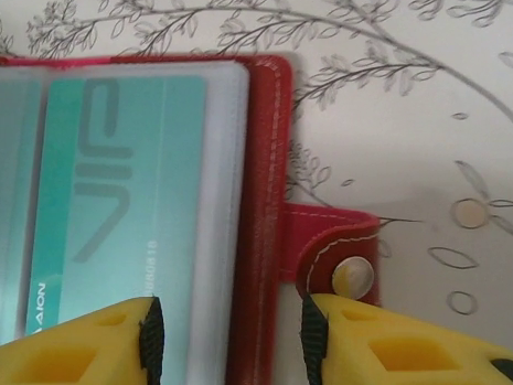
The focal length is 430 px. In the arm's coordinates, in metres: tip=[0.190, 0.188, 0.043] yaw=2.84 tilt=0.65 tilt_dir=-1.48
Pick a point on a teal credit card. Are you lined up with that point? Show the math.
Teal credit card: at (123, 137)
Spot straight below the gripper: (259, 294)
Error right in the picture ≈ -0.039 m
Error up in the picture ≈ 0.044 m
Picture right, in the arm's axes = (cos(yaw), sin(yaw)) = (cos(2.84), sin(2.84)) = (-0.955, 0.297)
Picture up, in the arm's axes = (-sin(yaw), cos(yaw)) = (-0.297, -0.955)
Move = error right × picture right + error up × picture up = -0.039 × (-0.955, 0.297) + 0.044 × (-0.297, -0.955) = (0.024, -0.054) m
Target = tip + move = (0.190, 0.188) + (0.024, -0.054) = (0.214, 0.134) m
Length of the move = √(0.024² + (-0.054)²) = 0.059 m
Lined up (within 0.02 m)? 0.059 ≥ 0.02, so no
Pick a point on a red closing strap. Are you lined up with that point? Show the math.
Red closing strap: at (324, 236)
Spot straight below the gripper: (259, 294)
Error right in the picture ≈ 0.018 m
Error up in the picture ≈ 0.016 m
Picture right, in the arm's axes = (cos(yaw), sin(yaw)) = (cos(2.84), sin(2.84)) = (-0.955, 0.297)
Picture up, in the arm's axes = (-sin(yaw), cos(yaw)) = (-0.297, -0.955)
Move = error right × picture right + error up × picture up = 0.018 × (-0.955, 0.297) + 0.016 × (-0.297, -0.955) = (-0.022, -0.010) m
Target = tip + move = (0.190, 0.188) + (-0.022, -0.010) = (0.168, 0.178) m
Length of the move = √((-0.022)² + (-0.010)²) = 0.024 m
Lined up (within 0.02 m)? 0.024 ≥ 0.02, so no
